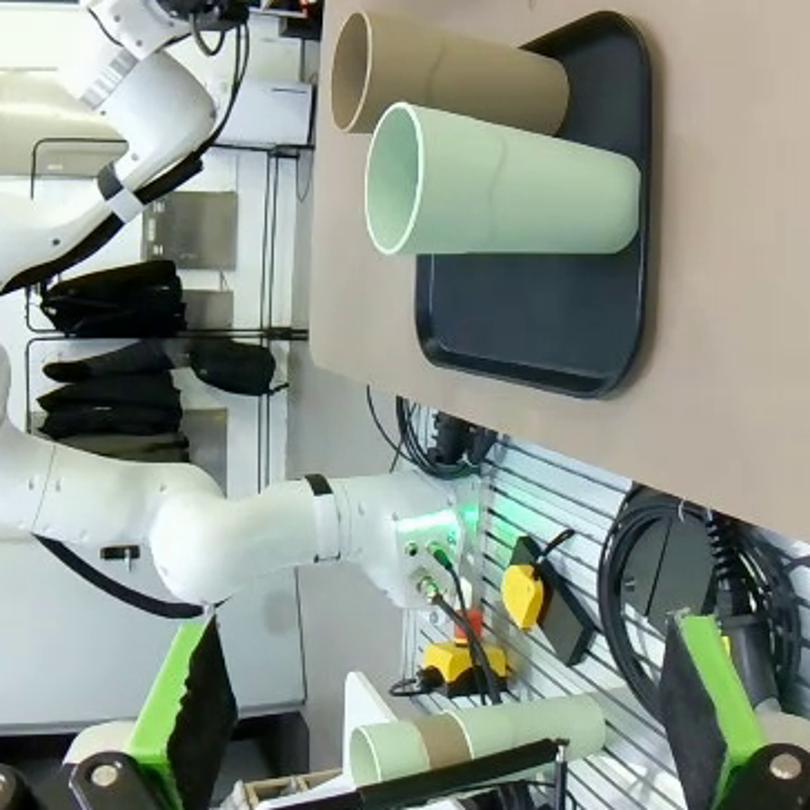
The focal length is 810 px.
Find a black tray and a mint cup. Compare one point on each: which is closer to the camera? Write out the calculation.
Black tray: pixel (550, 321), depth: about 58.9 cm
Mint cup: pixel (457, 185), depth: about 41.9 cm
Depths: 41.9 < 58.9
Answer: mint cup
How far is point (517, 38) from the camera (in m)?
0.616
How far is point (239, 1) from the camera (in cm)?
58.4
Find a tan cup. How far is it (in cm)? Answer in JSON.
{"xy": [392, 58], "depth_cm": 48.1}
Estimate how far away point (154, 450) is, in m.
3.925
